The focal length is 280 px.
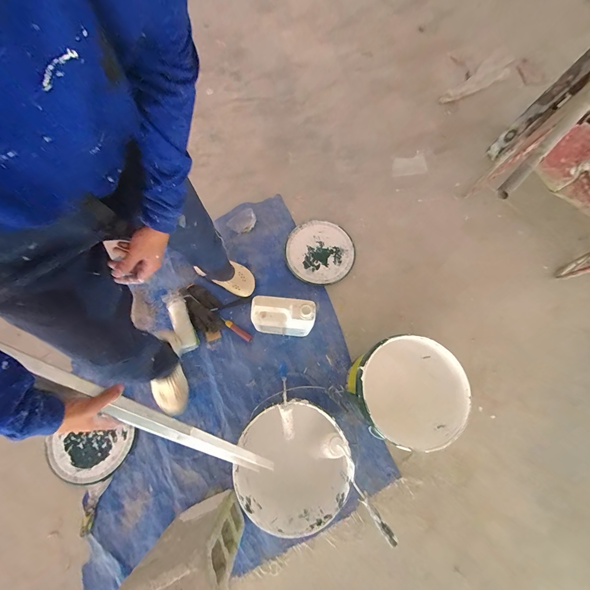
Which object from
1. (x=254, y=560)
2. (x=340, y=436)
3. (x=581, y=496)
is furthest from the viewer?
(x=581, y=496)

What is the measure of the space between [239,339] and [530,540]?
1219 mm

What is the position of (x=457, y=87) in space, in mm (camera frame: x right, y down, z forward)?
(826, -1056, 1431)

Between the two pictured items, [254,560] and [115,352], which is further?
[254,560]

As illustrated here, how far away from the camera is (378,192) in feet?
4.22

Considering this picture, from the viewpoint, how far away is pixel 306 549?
2.994 feet

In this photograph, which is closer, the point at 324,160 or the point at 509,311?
the point at 509,311

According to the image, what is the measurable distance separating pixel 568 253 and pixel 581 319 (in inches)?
11.47

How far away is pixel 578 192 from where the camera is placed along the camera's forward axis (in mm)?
988

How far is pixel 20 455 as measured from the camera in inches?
41.79

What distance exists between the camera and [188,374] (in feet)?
3.45

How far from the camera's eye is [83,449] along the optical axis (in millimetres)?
959

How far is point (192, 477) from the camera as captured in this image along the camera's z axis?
95.6cm

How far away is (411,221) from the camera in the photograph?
126.6 cm

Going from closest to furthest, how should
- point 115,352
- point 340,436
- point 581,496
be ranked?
point 115,352 < point 340,436 < point 581,496

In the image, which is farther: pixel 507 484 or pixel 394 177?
pixel 394 177

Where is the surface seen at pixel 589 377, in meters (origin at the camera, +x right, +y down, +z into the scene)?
(1.144, 0.322, 1.095)

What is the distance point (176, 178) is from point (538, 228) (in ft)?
5.19

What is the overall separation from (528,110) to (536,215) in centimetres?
46.2

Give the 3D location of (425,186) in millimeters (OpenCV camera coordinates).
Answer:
(597, -496, 1293)

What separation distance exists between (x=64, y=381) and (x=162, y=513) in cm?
78.8

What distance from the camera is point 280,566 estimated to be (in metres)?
0.90

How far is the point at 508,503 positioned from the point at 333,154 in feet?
5.12
